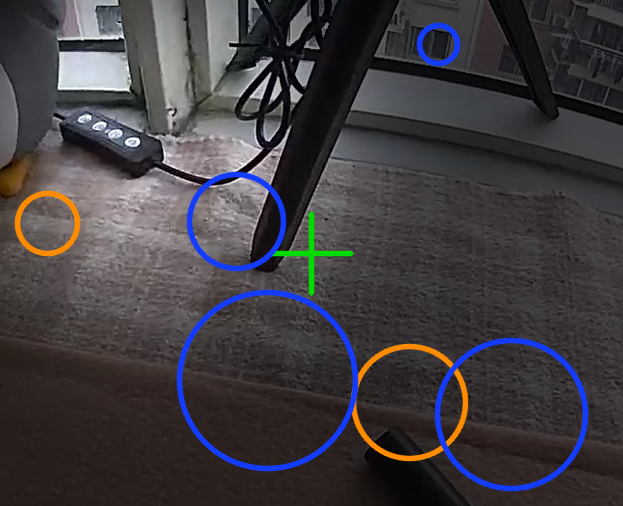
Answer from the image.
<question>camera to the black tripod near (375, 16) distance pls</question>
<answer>about 8.0 inches</answer>
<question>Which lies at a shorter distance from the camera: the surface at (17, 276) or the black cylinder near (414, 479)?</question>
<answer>the black cylinder near (414, 479)</answer>
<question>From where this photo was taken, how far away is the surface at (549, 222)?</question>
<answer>about 11.3 inches</answer>
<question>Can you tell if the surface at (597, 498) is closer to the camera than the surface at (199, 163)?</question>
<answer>yes</answer>
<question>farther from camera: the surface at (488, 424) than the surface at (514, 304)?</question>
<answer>no</answer>
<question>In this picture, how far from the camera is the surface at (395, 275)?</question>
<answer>about 10.2 inches</answer>
